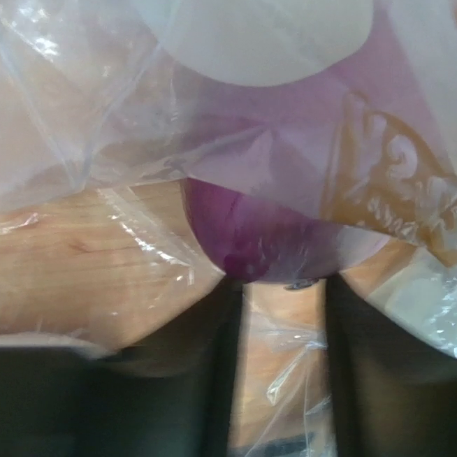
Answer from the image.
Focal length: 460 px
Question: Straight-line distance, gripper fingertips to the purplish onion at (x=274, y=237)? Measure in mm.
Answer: It measures 29 mm.

